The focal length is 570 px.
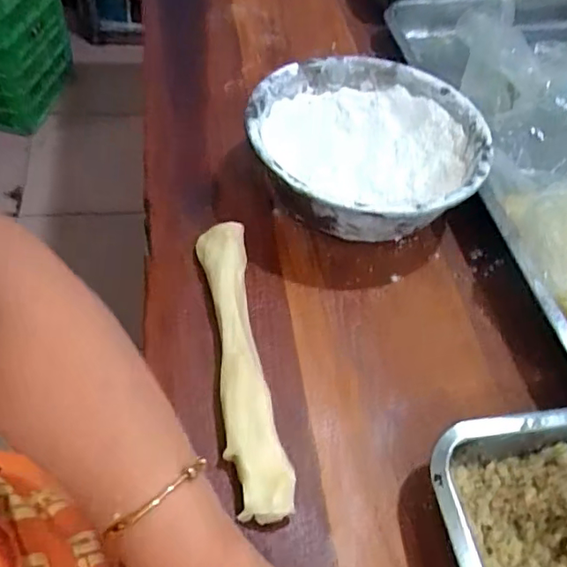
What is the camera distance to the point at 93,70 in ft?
5.83

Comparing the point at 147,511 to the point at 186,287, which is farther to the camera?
the point at 186,287

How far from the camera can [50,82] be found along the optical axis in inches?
64.91

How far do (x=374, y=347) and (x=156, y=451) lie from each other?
238 mm

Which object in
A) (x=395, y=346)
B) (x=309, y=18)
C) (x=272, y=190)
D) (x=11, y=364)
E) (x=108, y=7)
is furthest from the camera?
(x=108, y=7)

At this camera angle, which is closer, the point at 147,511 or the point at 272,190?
the point at 147,511

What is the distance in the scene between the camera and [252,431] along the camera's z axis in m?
0.39

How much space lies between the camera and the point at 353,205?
18.05 inches

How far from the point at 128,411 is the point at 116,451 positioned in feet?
0.07

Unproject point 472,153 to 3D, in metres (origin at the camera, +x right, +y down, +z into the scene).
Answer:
(0.176, -0.121, 0.527)

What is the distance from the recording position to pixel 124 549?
0.29 metres

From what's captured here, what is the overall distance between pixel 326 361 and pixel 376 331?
5.5 cm

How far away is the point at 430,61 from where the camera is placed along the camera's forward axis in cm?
79.9

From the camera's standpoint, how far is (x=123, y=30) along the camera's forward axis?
79.16 inches

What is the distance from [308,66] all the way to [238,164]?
125mm

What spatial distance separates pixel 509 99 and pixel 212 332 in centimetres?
48.5

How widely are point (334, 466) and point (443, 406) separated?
0.10 metres

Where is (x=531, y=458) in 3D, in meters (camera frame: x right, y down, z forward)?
(0.173, 0.123, 0.392)

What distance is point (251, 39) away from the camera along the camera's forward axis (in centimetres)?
73.8

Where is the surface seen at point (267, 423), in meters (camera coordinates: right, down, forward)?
(-0.011, 0.096, 0.388)

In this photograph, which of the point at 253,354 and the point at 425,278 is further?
the point at 425,278

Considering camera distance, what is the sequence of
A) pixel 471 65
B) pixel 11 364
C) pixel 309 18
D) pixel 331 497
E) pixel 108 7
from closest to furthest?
pixel 11 364
pixel 331 497
pixel 471 65
pixel 309 18
pixel 108 7

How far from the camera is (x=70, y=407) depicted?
27.5 cm
